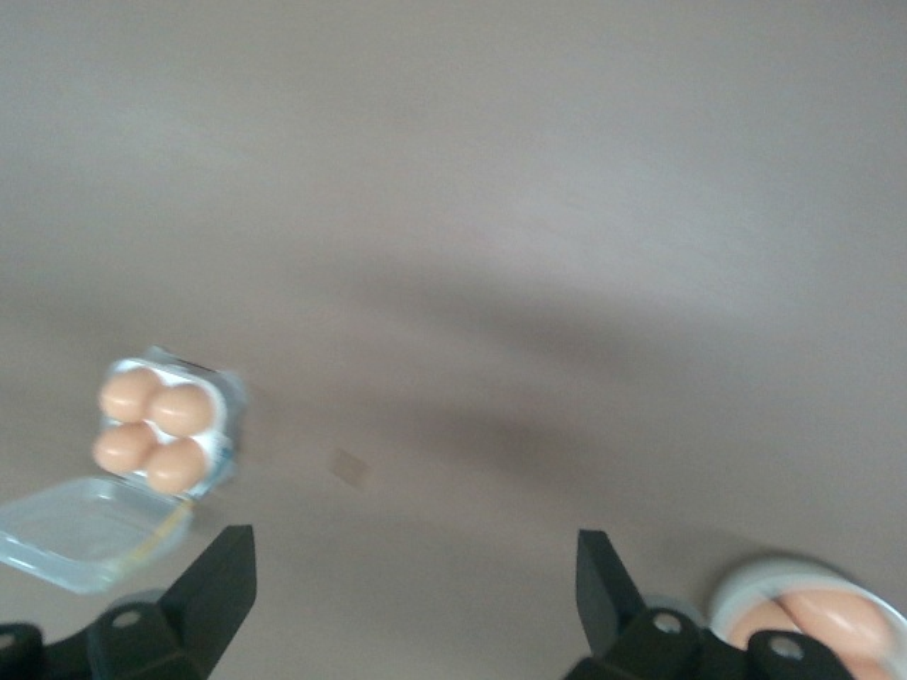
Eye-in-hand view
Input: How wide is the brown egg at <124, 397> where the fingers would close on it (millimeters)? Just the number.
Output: 35
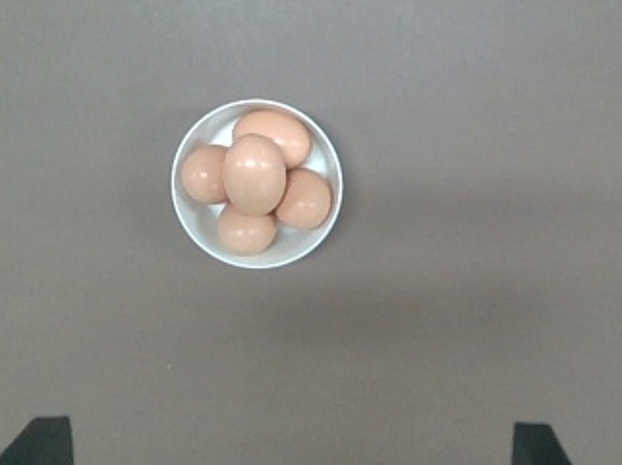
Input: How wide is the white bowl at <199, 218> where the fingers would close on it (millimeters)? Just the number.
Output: 120
